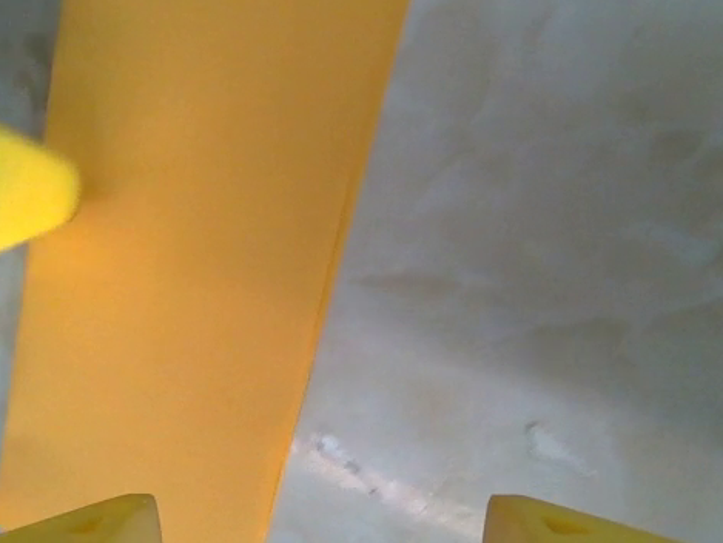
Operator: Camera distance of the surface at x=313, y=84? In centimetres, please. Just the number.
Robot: 14.6
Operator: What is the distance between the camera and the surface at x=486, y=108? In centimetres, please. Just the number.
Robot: 13.4
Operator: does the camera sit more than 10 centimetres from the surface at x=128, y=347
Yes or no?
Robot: yes
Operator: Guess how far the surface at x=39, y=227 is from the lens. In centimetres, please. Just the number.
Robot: 14.7
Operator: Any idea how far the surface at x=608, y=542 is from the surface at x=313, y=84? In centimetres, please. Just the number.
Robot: 11.4
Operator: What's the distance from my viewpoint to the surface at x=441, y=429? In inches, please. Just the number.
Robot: 5.6
